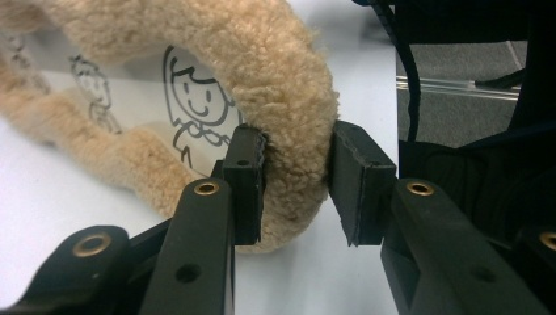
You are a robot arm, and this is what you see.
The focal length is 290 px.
Depth-wise, which is further back, point x=329, y=265 or the fleece seen at x=276, y=99? -> Point x=329, y=265
Does the camera see point x=365, y=204 at a greater distance than point x=530, y=96? Write 1 for yes and 0 for no. -> 0
Could you estimate how far point x=248, y=99 is from the camera? Round it. -> 9 cm
Say whether point x=24, y=282 sits closer to the lens than point x=451, y=166 does. Write 1 for yes and 0 for no. -> 1
Could you estimate how far point x=260, y=29 is from the camera? Round it. -> 9 cm
